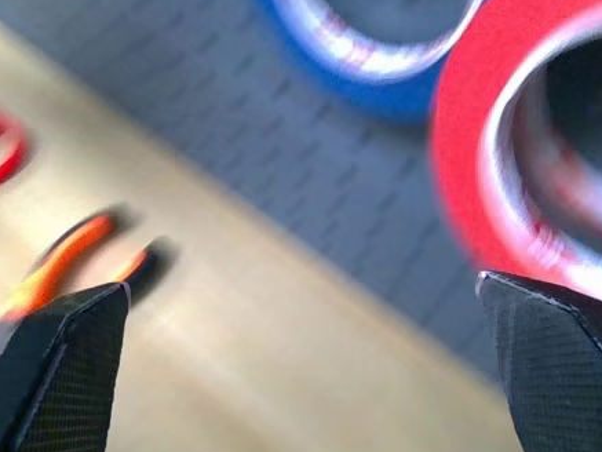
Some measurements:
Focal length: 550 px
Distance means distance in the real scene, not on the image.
Euclidean pixel (591, 350)–pixel (374, 320) ... 25.9 cm
pixel (591, 350) camera range ... 7.2 cm
estimated depth of pixel (164, 36) ... 30.5 cm
farther item, pixel (24, 14) vs pixel (219, 320) ... pixel (24, 14)
pixel (325, 236) camera range ... 32.9 cm
closest to lens, pixel (374, 320) or pixel (102, 94) ... pixel (374, 320)
real distance pixel (24, 14) to pixel (325, 236) ... 27.7 cm
